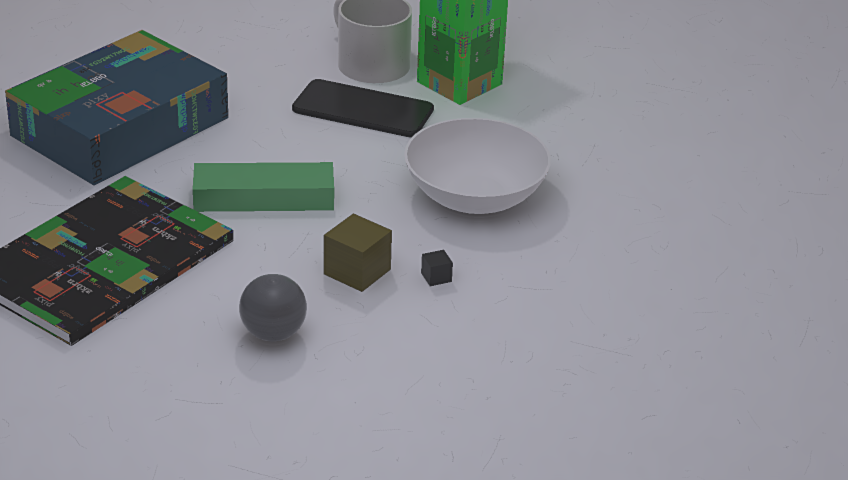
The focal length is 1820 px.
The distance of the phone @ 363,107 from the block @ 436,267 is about 0.35 metres.
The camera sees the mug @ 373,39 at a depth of 2.18 metres.
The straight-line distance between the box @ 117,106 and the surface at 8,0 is 0.41 metres.
